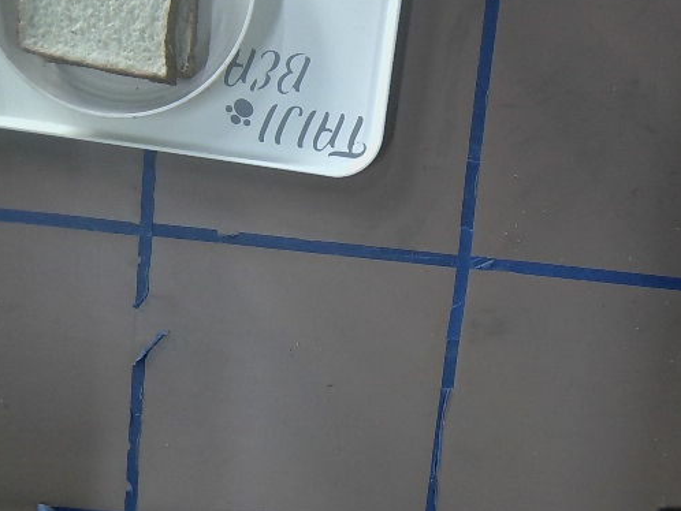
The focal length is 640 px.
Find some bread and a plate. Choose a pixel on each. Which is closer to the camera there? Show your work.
Bread: at (125, 22), depth ≈ 42.8 cm
Plate: at (67, 84), depth ≈ 47.2 cm
Compare the depths: 42.8 < 47.2
Answer: bread
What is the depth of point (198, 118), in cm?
47.3
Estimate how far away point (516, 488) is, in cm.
51.4
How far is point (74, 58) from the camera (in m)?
0.436
